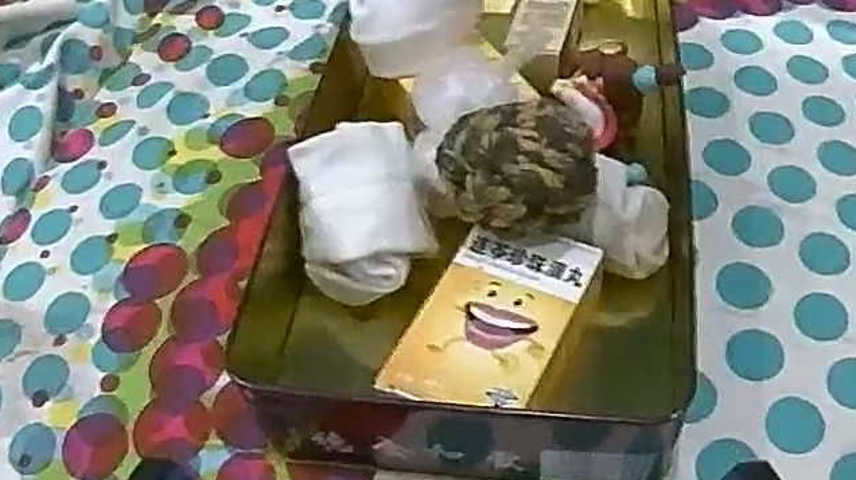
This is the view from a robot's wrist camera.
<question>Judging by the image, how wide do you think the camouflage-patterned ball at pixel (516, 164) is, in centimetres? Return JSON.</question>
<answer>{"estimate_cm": 5.5}</answer>
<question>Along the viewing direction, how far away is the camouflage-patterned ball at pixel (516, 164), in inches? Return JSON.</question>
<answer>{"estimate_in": 11.3}</answer>
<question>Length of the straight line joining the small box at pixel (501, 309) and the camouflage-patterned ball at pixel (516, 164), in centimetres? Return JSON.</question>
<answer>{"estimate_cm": 5.3}</answer>
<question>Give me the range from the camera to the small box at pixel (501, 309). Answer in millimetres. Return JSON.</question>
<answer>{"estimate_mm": 297}</answer>
